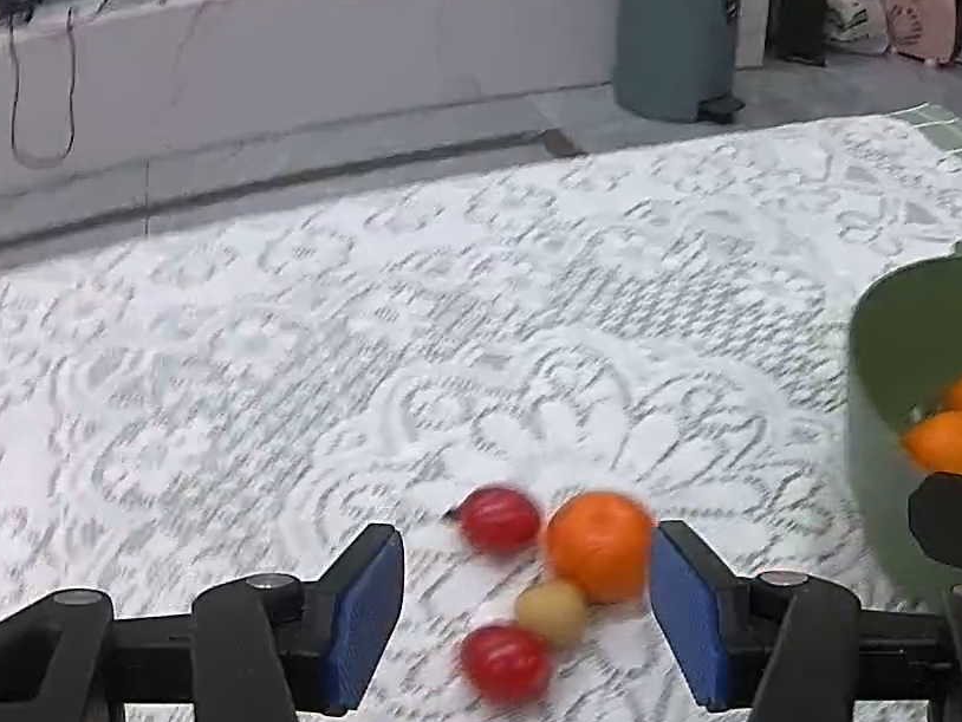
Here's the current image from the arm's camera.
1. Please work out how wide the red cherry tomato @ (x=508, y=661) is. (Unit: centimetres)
3.0 cm.
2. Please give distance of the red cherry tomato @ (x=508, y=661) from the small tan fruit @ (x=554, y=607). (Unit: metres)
0.029 m.
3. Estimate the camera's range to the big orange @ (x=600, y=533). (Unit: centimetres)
31.4 cm.
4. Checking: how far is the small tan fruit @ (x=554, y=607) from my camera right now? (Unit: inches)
11.8 in.
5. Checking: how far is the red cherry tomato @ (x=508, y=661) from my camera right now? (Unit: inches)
11.0 in.
